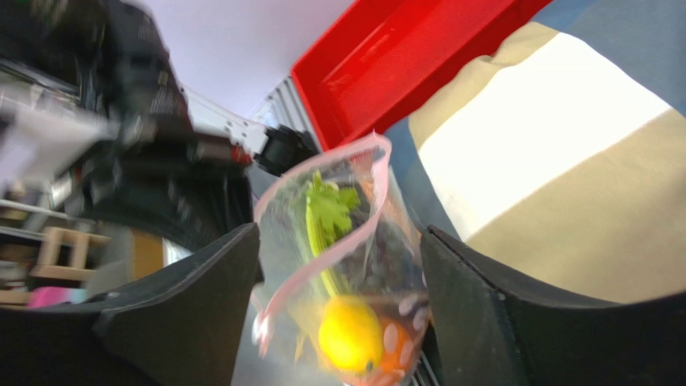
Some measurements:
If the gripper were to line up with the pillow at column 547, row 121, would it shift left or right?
right
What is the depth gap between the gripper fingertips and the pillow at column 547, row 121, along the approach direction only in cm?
16.8 cm
